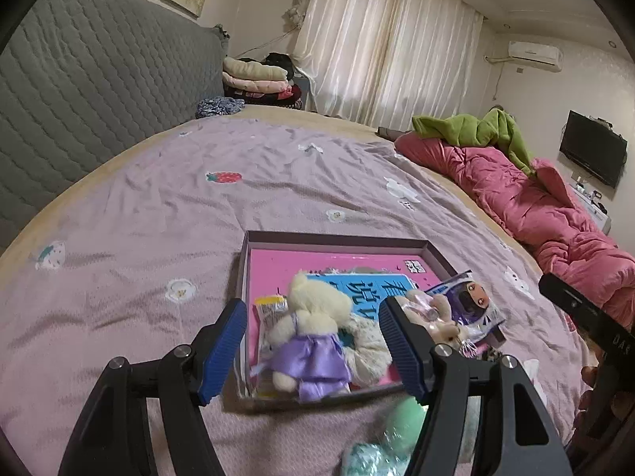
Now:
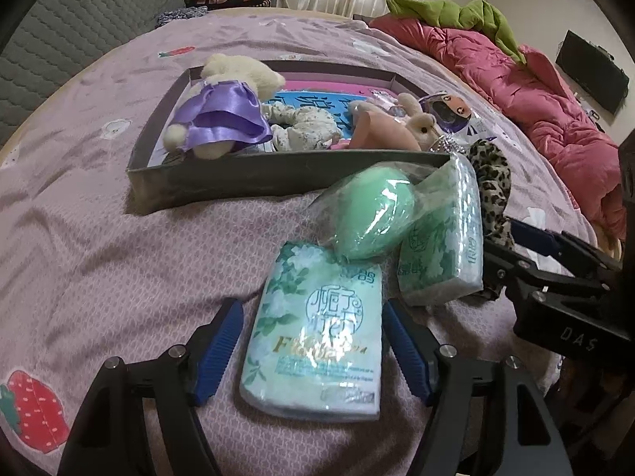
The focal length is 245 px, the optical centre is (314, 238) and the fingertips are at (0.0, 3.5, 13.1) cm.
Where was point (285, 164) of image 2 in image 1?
[356, 397]
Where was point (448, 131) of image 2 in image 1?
[468, 322]
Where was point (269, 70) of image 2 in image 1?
[343, 301]
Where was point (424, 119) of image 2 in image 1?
[451, 329]
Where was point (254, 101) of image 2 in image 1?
[340, 351]
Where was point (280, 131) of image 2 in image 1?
[349, 356]
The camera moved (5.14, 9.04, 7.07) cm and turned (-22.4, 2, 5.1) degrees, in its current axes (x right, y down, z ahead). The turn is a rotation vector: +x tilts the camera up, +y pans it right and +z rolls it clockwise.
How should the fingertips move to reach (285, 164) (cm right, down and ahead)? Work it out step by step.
Same point in image 1: (356, 397)
Lens distortion: too large to triangulate
Depth ≈ 12.8 cm
Right of the camera ≈ -1.6 cm
Down from the camera ≈ -4.0 cm
Offset = (right, down, depth) − fingertips = (-1.6, -4.0, 12.8) − (0.0, 3.5, 13.1) = (-1.6, -7.5, -0.3) cm
Between the fingers? no
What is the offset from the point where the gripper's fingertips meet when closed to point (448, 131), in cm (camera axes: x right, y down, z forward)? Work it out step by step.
Same point in image 1: (468, 322)
Lens distortion: too large to triangulate
Depth ≈ 19.8 cm
Right of the camera ≈ 13.2 cm
Down from the camera ≈ -10.5 cm
Offset = (right, down, depth) − fingertips = (13.2, -10.5, 19.8) − (0.0, 3.5, 13.1) = (13.2, -14.0, 6.7) cm
Between the fingers? no
